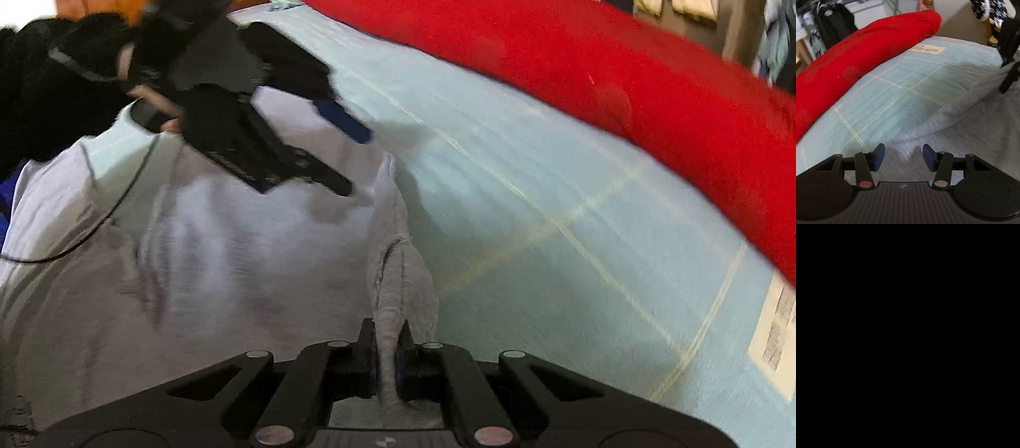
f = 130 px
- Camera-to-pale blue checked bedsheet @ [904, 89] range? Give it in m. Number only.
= 0.306
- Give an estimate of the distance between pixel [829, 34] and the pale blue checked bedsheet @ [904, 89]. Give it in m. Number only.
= 1.104
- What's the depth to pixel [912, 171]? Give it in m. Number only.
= 0.171
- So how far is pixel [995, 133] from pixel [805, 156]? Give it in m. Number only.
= 0.419
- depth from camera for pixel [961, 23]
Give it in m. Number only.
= 1.100
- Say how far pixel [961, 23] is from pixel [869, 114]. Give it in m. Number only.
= 1.484
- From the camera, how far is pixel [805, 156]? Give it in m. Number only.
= 0.232
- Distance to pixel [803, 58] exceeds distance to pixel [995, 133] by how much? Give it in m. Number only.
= 0.819
